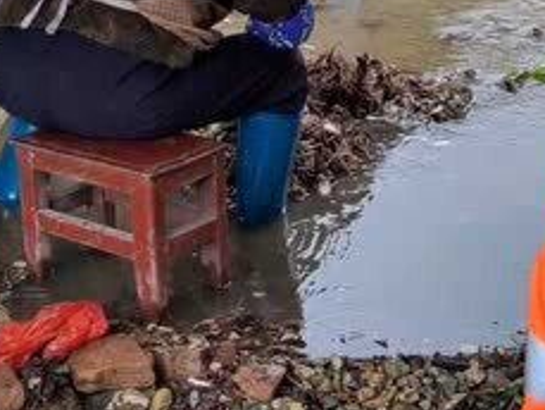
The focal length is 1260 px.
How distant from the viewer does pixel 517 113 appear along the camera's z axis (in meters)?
5.46

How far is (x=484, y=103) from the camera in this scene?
555cm

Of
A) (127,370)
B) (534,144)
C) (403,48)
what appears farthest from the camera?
(403,48)

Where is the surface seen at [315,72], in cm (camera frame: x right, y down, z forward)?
(18, -57, 540)

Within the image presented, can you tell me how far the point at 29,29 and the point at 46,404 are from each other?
1143 millimetres

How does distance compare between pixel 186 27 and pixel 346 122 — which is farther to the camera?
pixel 346 122

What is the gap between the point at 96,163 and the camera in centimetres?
383

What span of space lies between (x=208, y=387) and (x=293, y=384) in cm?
24

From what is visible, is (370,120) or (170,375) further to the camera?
(370,120)

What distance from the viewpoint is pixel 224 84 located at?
12.9 ft

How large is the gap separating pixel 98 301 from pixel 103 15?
954 millimetres

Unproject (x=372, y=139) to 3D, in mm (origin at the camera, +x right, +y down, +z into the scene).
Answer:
(410, -269, 5150)

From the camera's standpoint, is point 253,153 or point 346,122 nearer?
point 253,153

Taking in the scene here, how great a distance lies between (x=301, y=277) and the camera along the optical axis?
4222 mm

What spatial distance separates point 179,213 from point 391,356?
0.93 metres

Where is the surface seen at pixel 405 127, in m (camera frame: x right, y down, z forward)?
(0.56, -0.33, 5.28)

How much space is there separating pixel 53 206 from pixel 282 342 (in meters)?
1.09

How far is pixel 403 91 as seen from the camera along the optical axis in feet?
18.1

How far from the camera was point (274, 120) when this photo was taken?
4.26m

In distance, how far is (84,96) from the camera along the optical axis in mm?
3807

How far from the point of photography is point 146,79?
3773 mm

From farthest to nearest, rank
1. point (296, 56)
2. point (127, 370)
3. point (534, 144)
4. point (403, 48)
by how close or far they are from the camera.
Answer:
point (403, 48) → point (534, 144) → point (296, 56) → point (127, 370)

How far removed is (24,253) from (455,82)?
7.54 feet
